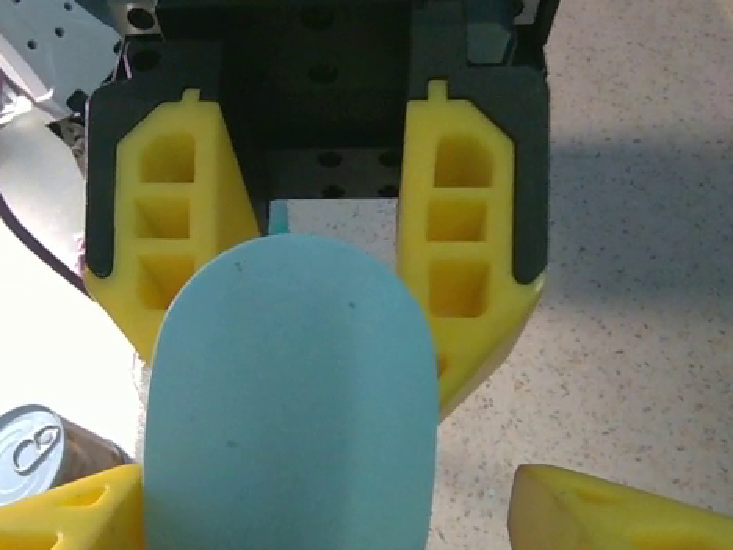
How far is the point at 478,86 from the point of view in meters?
0.112

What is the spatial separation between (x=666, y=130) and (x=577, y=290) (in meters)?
0.141

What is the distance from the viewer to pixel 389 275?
3.34 inches

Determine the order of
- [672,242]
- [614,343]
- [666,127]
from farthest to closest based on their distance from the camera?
[666,127] → [672,242] → [614,343]

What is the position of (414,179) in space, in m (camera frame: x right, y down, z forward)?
(0.008, -0.017, 0.111)

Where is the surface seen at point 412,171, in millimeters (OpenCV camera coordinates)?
(8, -19, 111)

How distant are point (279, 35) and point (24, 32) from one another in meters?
0.297

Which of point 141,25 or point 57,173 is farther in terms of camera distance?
point 57,173

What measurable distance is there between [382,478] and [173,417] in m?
0.029

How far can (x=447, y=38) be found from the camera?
115mm

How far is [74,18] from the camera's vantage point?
362 millimetres

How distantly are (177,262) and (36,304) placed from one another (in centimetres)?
47.1

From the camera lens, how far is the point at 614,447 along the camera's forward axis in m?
0.328

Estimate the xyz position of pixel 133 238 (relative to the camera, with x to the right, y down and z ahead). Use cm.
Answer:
(-4.3, -0.7, 11.0)

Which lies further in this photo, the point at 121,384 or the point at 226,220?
the point at 121,384

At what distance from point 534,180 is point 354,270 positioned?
4.3 cm

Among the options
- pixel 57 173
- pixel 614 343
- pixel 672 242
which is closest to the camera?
pixel 614 343

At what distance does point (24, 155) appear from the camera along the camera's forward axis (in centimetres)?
64.6

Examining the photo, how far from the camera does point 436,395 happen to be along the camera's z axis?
8.3 centimetres

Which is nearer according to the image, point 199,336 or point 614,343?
point 199,336

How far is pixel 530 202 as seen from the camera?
0.358ft

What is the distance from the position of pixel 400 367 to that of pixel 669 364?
1.013 ft

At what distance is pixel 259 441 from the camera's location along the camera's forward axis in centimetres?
8.0
